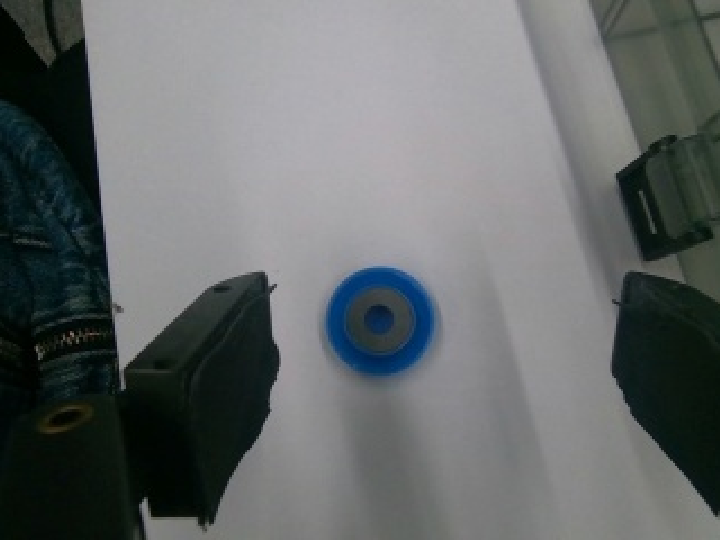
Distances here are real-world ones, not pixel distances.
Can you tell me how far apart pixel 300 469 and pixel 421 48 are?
0.424 feet

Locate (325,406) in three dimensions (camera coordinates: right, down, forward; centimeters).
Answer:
(-0.9, 3.7, 13.5)

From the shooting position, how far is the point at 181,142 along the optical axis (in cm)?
15.4

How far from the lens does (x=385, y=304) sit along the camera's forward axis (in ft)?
0.43

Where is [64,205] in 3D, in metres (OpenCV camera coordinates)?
(-0.131, -0.028, 0.227)

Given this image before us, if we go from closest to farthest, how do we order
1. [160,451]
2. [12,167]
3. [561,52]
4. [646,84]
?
1. [160,451]
2. [646,84]
3. [561,52]
4. [12,167]

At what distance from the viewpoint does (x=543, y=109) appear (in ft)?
0.47

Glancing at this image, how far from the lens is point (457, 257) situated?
138 mm

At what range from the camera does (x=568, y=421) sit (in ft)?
0.42

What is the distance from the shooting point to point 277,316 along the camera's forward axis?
14.1 centimetres

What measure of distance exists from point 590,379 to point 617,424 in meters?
0.01

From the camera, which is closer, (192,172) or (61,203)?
(192,172)

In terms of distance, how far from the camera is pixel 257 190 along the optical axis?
148mm

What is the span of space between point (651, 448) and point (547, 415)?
2.9 cm

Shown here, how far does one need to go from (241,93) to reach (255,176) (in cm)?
2.8

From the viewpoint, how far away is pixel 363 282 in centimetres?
13.4

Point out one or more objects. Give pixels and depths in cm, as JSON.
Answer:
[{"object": "blue disc", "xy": [379, 322], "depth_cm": 13.3}]

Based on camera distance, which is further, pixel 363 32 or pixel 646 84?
pixel 363 32
